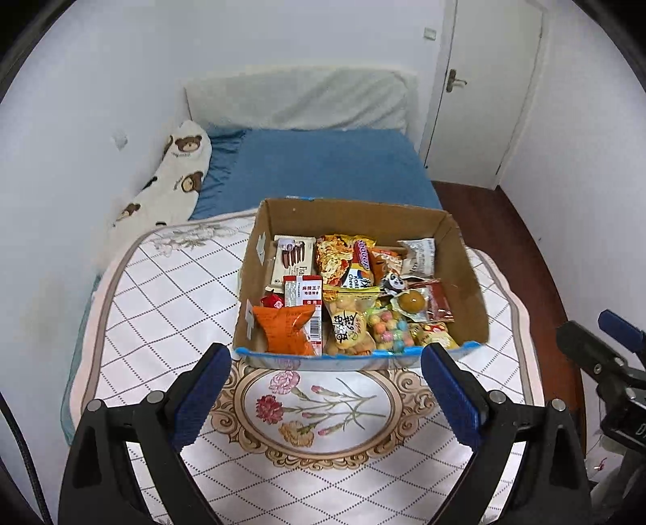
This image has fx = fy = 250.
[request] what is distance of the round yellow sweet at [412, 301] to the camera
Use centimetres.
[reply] Approximately 38.7 centimetres.
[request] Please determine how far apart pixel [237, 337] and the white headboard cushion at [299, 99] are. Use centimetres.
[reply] Approximately 166.1 centimetres.
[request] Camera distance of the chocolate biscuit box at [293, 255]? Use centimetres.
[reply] Approximately 43.6 centimetres.
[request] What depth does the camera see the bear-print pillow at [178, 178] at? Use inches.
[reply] Approximately 43.7 inches.
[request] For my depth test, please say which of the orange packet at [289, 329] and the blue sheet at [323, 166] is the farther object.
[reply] The blue sheet.
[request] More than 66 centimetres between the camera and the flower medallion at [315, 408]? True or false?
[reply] False.
